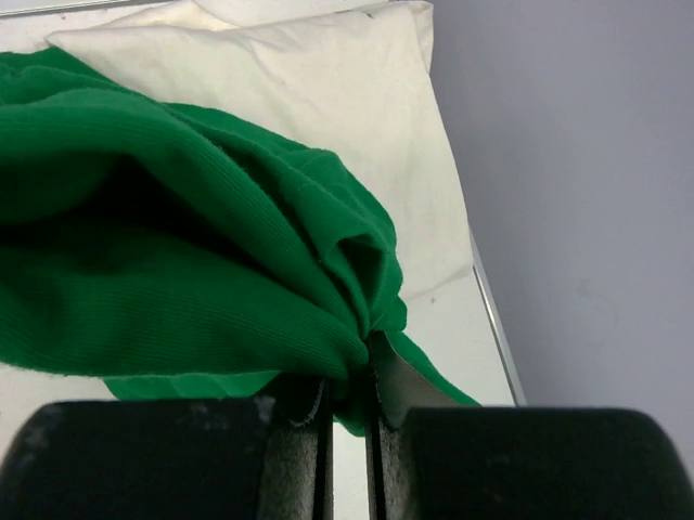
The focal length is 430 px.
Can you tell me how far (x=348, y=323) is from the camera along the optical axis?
4.38 inches

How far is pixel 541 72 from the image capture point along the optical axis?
311 mm

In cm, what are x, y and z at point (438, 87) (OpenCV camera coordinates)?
(7.8, -17.0, 40.1)

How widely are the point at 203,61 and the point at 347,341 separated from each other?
227 millimetres

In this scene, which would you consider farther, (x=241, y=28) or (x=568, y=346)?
(x=568, y=346)

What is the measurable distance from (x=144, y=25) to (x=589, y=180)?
319mm

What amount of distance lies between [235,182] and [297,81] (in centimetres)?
21.7

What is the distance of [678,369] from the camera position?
0.306 meters

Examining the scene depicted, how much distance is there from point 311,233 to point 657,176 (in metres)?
0.267

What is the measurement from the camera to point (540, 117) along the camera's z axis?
32.6cm

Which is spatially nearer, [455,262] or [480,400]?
[455,262]

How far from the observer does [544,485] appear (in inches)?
1.18

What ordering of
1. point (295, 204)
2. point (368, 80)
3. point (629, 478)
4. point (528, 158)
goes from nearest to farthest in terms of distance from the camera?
point (629, 478)
point (295, 204)
point (368, 80)
point (528, 158)

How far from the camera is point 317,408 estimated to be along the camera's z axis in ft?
0.245

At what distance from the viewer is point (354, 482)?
13.13 inches

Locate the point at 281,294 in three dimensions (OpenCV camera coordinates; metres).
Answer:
(-0.018, 0.006, 0.101)

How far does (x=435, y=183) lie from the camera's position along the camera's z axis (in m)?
0.337

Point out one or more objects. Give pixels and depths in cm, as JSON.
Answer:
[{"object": "folded cream-white t-shirt", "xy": [326, 88], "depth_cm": 29.4}, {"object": "green t-shirt", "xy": [164, 272], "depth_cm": 9.6}]
